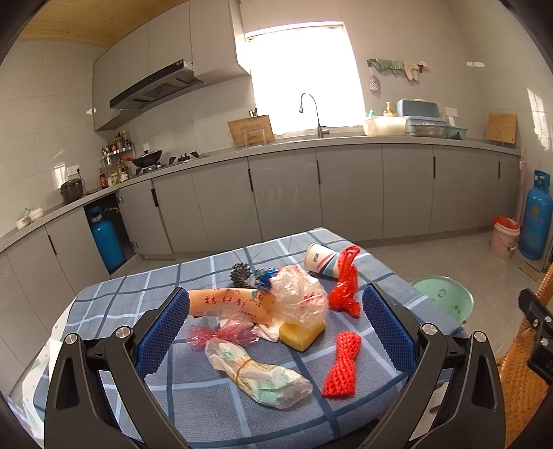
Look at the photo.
Operator: Camera distance of point (x=361, y=103)?
Robot: 1.50 m
Operator: Camera distance of point (x=402, y=143)?
Robot: 1.09 m
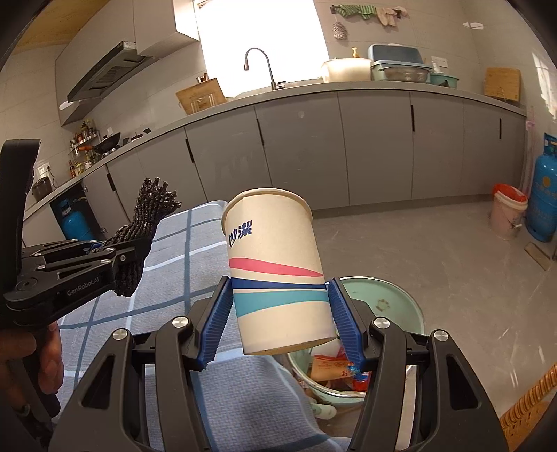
Operator: Camera distance of point (x=415, y=102)?
Robot: 0.82 m
Operator: Camera distance of point (x=195, y=187)?
Robot: 1.25 m
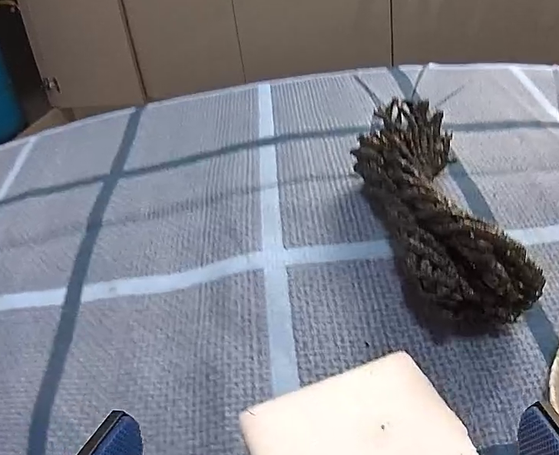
Operator: Camera distance of point (x=125, y=33)?
Robot: 1.37 m
Operator: Camera distance of point (x=459, y=38)?
Robot: 1.02 m
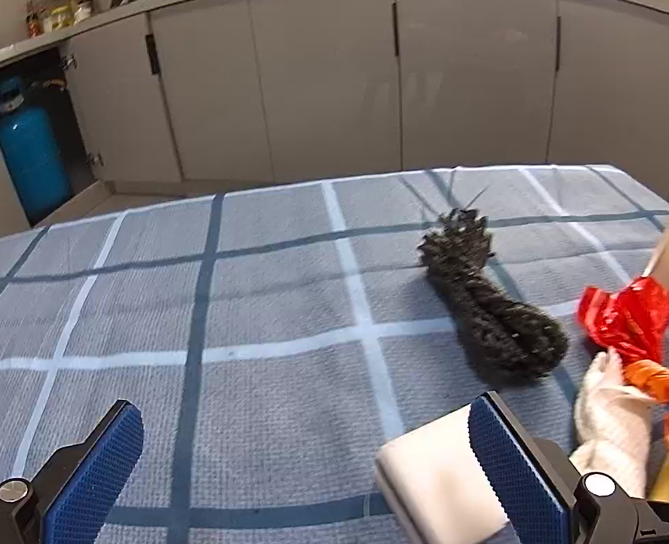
Operator: Camera distance of point (x=314, y=333)?
Robot: 0.25 m
Operator: Camera distance of point (x=152, y=250)?
Robot: 0.34 m
